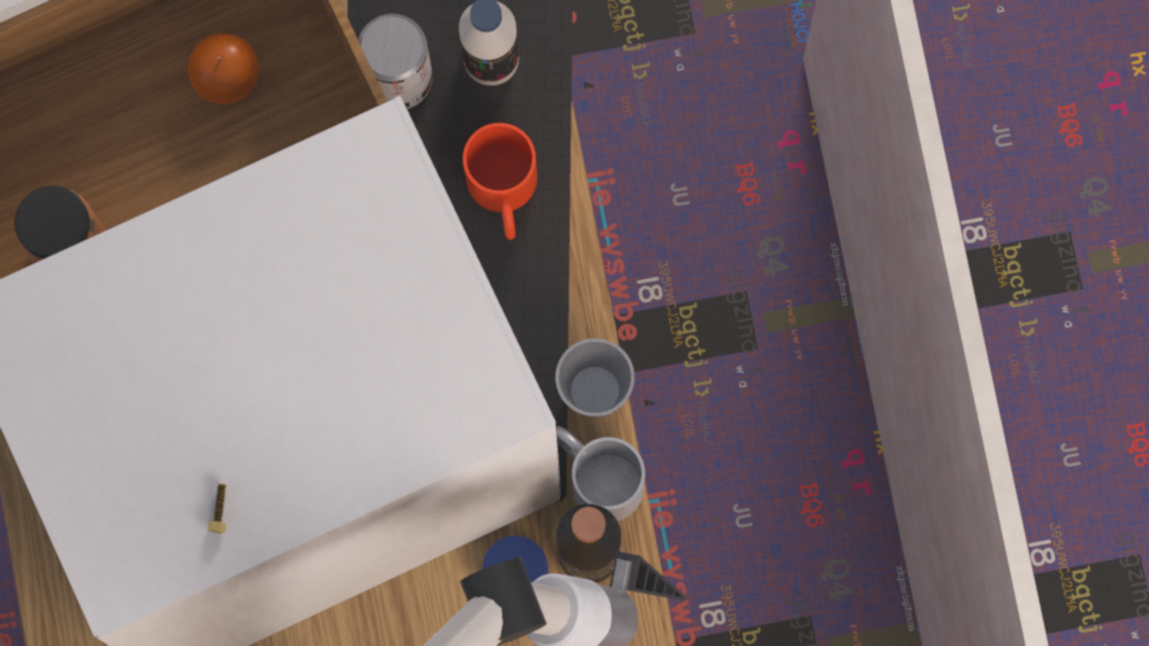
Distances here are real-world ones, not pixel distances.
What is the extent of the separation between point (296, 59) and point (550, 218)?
0.396 metres

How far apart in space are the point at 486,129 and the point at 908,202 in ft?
1.399

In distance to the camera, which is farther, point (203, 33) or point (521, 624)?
point (203, 33)

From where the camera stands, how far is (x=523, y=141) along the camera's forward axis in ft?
10.887

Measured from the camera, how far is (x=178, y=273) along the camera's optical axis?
2.880 meters

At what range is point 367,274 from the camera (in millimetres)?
2879

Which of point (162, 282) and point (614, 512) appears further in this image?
point (614, 512)

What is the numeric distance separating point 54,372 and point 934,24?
1579 millimetres

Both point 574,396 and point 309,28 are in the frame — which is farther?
point 574,396

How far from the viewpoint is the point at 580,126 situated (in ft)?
13.477

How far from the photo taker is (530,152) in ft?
10.922

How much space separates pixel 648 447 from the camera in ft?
13.249

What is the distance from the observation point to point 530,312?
3352mm

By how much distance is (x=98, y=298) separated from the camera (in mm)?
2877

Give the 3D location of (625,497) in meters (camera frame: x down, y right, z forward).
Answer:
(0.168, 0.049, 3.315)

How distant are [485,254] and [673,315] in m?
0.735

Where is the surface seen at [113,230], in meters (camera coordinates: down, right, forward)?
(-0.078, -0.385, 2.887)

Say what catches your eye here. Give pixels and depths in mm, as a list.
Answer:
- bolt [218,510]: 2836 mm
- can [398,57]: 3272 mm
